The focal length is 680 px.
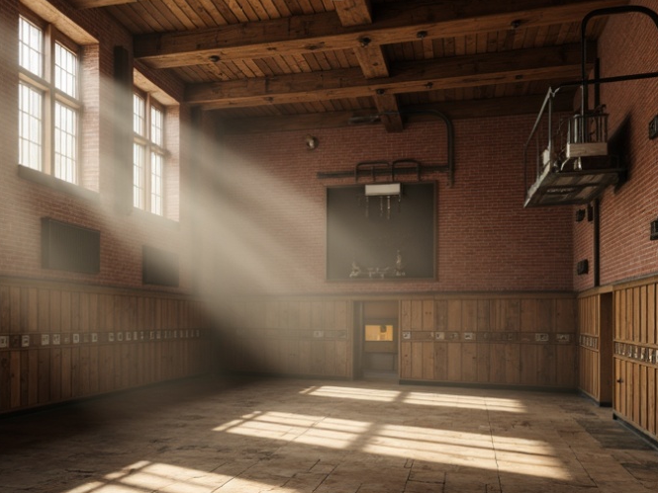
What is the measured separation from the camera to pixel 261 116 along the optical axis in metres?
14.5

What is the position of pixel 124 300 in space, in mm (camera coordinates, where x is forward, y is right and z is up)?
(10297, -3179, -844)

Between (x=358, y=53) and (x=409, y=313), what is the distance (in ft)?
16.8

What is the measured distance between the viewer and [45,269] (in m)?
8.29

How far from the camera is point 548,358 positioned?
12665 millimetres

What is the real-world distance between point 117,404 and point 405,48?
7271 millimetres

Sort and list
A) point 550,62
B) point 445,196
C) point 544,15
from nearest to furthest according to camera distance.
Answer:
point 544,15
point 550,62
point 445,196

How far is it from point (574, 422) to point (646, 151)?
3364 millimetres

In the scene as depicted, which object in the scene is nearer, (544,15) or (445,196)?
(544,15)

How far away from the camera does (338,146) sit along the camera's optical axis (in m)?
14.3

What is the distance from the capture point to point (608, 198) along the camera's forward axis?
10226 mm

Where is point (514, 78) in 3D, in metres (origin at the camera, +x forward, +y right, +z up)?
(11.93, 3.09, 2.87)

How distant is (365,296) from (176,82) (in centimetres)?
556

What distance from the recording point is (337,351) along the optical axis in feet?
45.1

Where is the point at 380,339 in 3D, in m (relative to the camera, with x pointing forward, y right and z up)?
(14.38, 1.01, -1.89)

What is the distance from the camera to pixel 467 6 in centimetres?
953

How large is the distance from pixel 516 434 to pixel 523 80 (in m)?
6.89

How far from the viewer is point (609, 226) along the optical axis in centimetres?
1010

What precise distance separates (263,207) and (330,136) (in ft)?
6.79

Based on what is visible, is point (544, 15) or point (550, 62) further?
point (550, 62)

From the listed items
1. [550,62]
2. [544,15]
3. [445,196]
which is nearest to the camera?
[544,15]

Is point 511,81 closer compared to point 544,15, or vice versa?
point 544,15

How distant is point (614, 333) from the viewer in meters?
8.84
